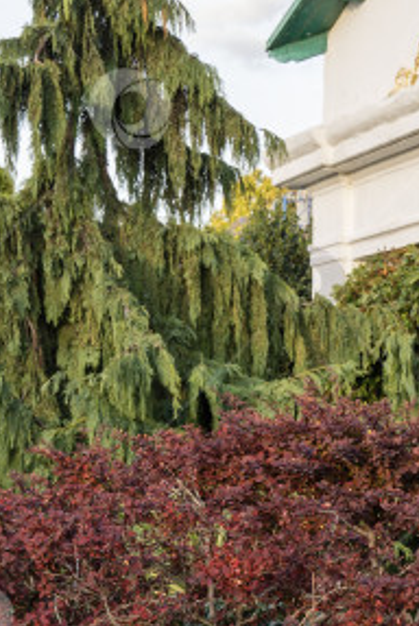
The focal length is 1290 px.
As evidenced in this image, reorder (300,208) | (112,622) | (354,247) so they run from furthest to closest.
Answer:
(300,208)
(354,247)
(112,622)

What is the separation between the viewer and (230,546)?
140 inches

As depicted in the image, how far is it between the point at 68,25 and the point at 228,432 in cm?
449

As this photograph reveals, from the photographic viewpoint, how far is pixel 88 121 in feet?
28.0

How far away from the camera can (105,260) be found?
8073 millimetres

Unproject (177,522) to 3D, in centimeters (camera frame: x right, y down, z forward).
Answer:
(-9, 61, 375)

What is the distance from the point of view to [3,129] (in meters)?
8.10

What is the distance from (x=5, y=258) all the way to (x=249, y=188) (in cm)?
190

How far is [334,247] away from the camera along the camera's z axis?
38.8 ft

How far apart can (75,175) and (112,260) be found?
68 cm

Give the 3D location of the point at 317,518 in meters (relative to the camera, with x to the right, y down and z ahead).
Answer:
(0.34, 0.64, 4.07)

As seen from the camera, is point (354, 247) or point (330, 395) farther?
point (354, 247)

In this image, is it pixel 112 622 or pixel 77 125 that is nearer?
pixel 112 622

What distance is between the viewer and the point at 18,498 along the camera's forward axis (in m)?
4.36

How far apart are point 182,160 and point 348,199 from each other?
3455mm

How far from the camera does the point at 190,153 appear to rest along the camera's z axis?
340 inches

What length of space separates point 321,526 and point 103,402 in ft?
11.8

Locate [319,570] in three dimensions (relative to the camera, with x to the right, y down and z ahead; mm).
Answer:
(314, 726, 3639)

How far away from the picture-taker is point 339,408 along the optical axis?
465cm

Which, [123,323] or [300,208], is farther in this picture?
[300,208]

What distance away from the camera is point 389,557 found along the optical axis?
153 inches

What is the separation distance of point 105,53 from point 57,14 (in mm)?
391

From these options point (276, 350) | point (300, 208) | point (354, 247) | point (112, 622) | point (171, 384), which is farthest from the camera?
point (300, 208)
